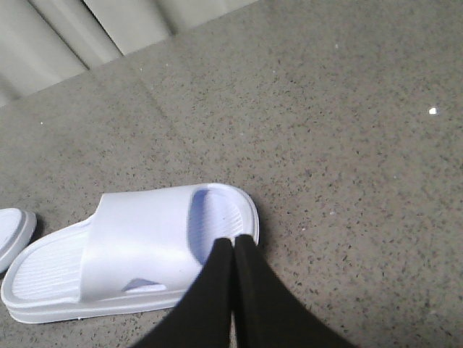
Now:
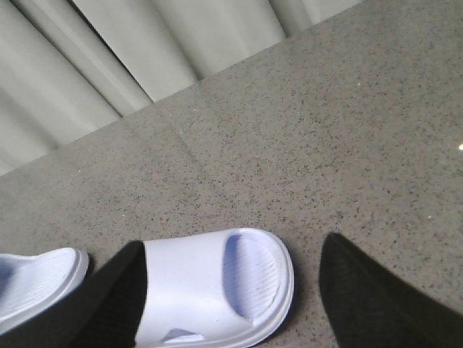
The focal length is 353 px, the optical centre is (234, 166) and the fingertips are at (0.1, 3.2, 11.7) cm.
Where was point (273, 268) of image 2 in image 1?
[239, 222]
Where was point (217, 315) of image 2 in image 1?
[181, 265]
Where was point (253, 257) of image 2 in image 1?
[220, 211]
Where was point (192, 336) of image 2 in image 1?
[154, 286]
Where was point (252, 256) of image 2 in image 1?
[219, 210]
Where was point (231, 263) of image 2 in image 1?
[198, 217]
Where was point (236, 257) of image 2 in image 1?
[202, 211]
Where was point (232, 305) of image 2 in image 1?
[197, 257]
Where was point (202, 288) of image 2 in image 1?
[167, 240]
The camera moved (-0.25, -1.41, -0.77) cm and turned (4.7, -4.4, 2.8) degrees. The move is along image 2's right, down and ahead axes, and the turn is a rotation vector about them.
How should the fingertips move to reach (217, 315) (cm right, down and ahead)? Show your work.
Same point in image 1: (181, 265)
Lens distortion: small, but there's too little parallax to triangulate reliably
Depth by eye ~ 24.6 cm
Right of the camera ~ -1.2 cm
Down from the camera ~ 10.2 cm
From the fingertips = (right, down, depth) - fingertips = (-1.2, 10.2, 24.6) - (0.1, 3.2, 11.7) = (-1.3, 7.0, 12.9) cm
Would closing now pinch that exact spot? no
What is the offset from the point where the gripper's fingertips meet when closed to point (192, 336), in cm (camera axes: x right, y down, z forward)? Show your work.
Same point in image 1: (154, 286)
Lens distortion: small
Corrected for the turn = (154, 286) rotated by (-4.7, 4.4, -2.8) degrees = (187, 321)
Disparity in y = 321 - 336 = -15 px
Pixels from centre = 321 - 166 = 155 px
Depth = (focal length * move down - pixels from centre * move ahead) / disparity = (353 * (-1.41) - 155 * (-0.77)) / (-15) = (-497.73 - (-119.35)) / (-15) = -378.38 / (-15) = 25.2 cm
Right of the camera = (x - centre x) * depth / focal length = (192 - 234) * 25.2 / 353 = -3.0 cm
Down from the camera = (y - centre y) * depth / focal length = (336 - 166) * 25.2 / 353 = 12.1 cm
From the fingertips = (right, down, depth) - fingertips = (-3.0, 12.1, 25.2) - (0.1, 3.2, 11.7) = (-3.1, 8.9, 13.5) cm
Would closing now pinch that exact spot? no
